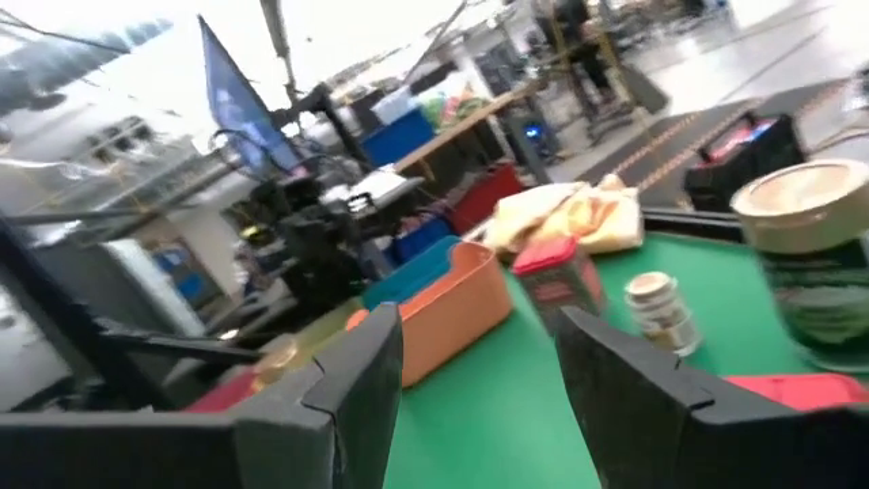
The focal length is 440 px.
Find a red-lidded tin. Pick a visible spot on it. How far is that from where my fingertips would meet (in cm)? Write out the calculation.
Where the fingertips would meet: pixel (484, 322), depth ≈ 10.9 cm
Red-lidded tin: pixel (553, 269), depth ≈ 41.3 cm
Forward = object depth − fingertip depth = 41.3 − 10.9 = 30.4 cm
Right of the fingertips ≈ 9.5 cm
Down from the fingertips ≈ 0.3 cm
Distance = √(forward² + right² + down²) = √(30.4² + 9.5² + 0.3²) = 31.9 cm
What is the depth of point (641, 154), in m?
3.58
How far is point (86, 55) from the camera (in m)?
3.78
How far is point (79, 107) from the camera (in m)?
4.33
